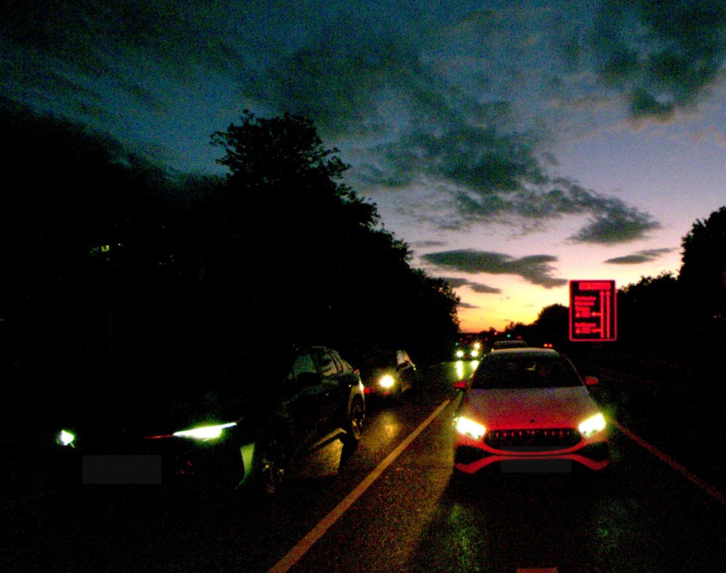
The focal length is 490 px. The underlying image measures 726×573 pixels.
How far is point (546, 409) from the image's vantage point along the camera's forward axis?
5228mm

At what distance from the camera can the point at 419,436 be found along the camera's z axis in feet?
28.5

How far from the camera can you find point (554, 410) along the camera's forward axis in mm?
5113

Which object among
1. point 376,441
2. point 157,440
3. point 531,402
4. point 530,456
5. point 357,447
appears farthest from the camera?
point 376,441

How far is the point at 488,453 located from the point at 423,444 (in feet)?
11.1

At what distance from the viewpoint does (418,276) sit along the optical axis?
6368cm

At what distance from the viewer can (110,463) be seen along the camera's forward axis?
4647 mm

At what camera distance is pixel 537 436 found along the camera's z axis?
14.9 feet

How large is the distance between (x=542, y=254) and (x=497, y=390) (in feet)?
61.9

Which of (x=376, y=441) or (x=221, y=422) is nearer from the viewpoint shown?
(x=221, y=422)

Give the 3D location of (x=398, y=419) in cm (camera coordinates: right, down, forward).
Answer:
(80, 297, 1094)

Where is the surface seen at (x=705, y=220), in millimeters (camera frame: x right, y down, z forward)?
(25811, -5476, 32651)

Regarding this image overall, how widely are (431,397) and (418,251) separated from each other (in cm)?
4911

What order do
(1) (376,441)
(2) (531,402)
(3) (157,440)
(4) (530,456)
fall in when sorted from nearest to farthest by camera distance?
1. (4) (530,456)
2. (3) (157,440)
3. (2) (531,402)
4. (1) (376,441)

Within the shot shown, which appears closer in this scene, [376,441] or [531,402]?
[531,402]

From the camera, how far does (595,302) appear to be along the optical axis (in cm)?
2389

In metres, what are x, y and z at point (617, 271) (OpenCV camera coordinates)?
(13.26, -1.03, 23.53)

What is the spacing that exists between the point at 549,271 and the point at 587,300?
2571mm

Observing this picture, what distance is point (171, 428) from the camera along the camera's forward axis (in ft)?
16.6

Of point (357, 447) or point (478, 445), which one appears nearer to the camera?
point (478, 445)

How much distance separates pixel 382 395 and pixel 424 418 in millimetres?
1927

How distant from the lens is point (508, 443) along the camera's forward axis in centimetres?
457

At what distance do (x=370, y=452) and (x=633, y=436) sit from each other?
172 inches
